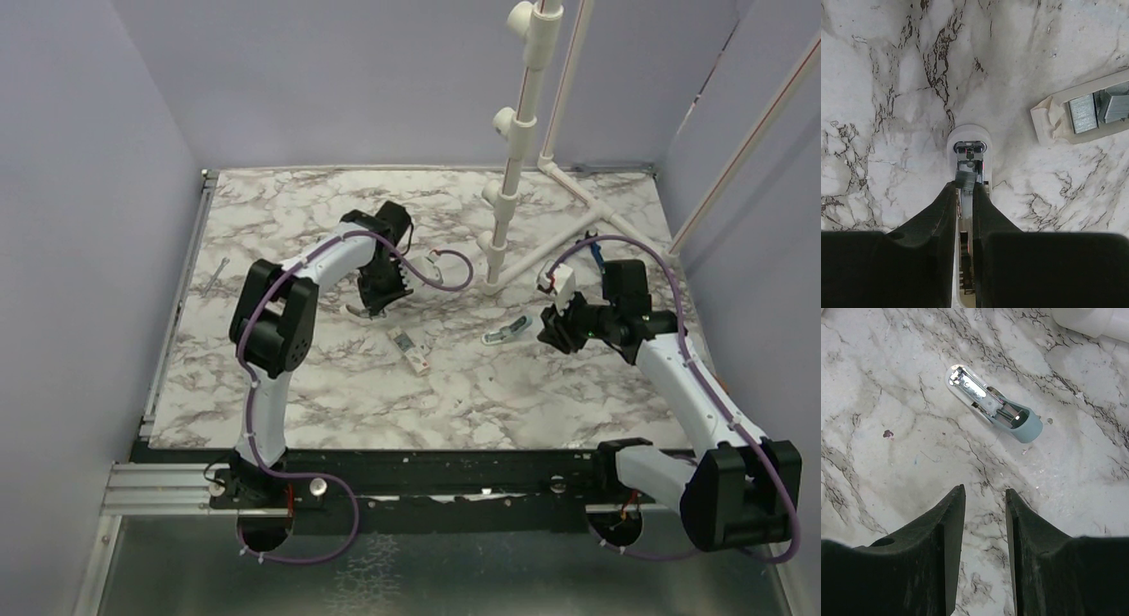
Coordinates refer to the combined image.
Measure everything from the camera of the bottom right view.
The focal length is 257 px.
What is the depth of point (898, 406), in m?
0.243
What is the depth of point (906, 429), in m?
0.244
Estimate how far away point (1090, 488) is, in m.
0.250
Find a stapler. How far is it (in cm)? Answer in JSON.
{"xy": [996, 406], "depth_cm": 22.6}
